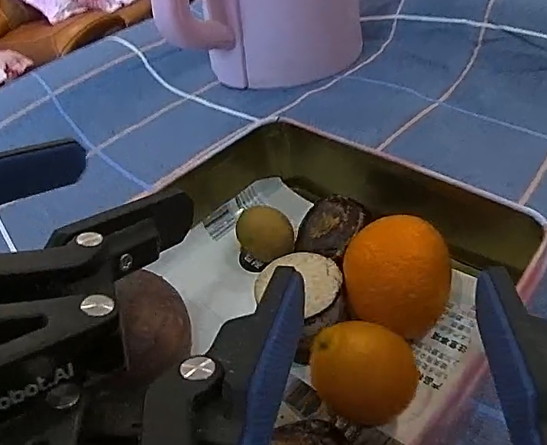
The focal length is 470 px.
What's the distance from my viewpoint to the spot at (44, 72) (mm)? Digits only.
386
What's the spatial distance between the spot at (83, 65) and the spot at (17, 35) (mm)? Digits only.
1881
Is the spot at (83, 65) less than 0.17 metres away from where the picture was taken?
nope
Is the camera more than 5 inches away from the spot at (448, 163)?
yep
